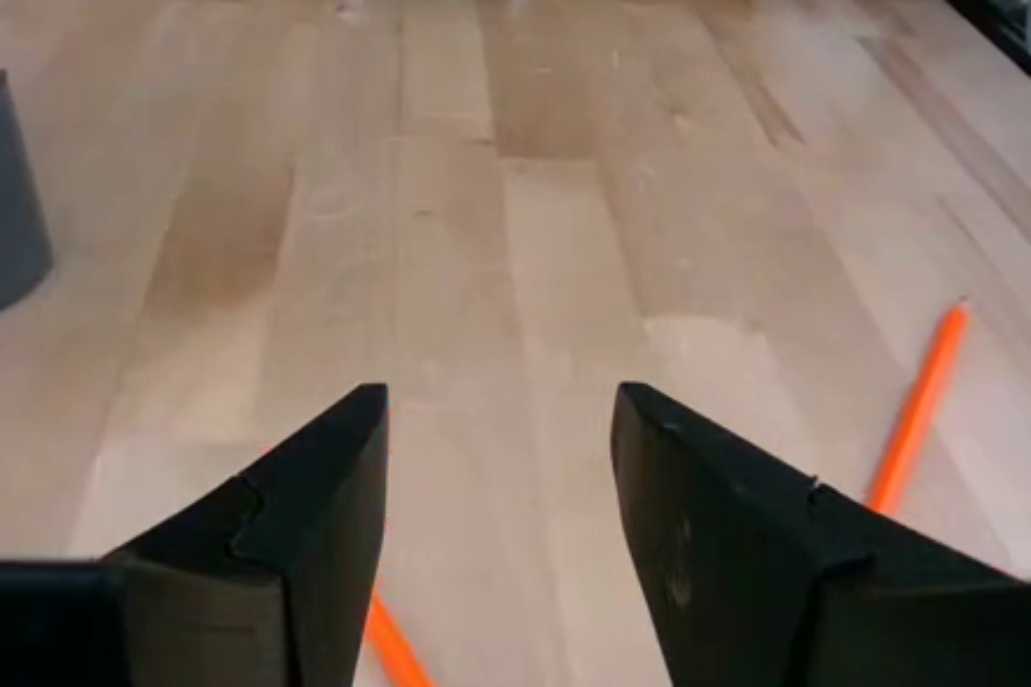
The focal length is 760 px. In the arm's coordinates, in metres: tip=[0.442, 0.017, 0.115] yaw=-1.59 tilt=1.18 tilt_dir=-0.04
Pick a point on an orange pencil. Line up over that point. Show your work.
Orange pencil: at (910, 431)
Going straight down, the gripper lands: below the picture
Offset right in the picture: about 0.155 m
Offset up in the picture: about 0.088 m
Picture right, in the arm's axes = (cos(yaw), sin(yaw)) = (cos(-1.59), sin(-1.59)) = (-0.019, -1.000)
Picture up, in the arm's axes = (-sin(yaw), cos(yaw)) = (1.000, -0.019)
Move = offset right * picture right + offset up * picture up = 0.155 * (-0.019, -1.000) + 0.088 * (1.000, -0.019) = (0.085, -0.157) m
Target = tip + move = (0.442, 0.017) + (0.085, -0.157) = (0.527, -0.140) m
Length of the move = sqrt(0.085^2 + (-0.157)^2) = 0.179 m
Already lined up (within 0.02 m)? 0.179 >= 0.02, so no
